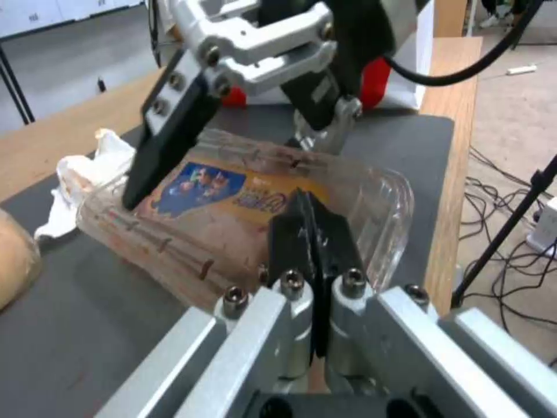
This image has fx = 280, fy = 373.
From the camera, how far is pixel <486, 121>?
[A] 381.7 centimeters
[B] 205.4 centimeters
B
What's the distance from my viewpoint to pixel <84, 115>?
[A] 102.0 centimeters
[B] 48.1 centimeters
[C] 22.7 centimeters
B
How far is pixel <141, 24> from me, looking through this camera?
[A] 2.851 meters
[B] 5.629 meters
A
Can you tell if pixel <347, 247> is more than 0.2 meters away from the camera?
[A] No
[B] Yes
A
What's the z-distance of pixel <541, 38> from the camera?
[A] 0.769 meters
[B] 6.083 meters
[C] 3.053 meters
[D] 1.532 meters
C
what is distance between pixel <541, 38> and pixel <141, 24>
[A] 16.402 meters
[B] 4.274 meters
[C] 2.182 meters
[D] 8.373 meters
B
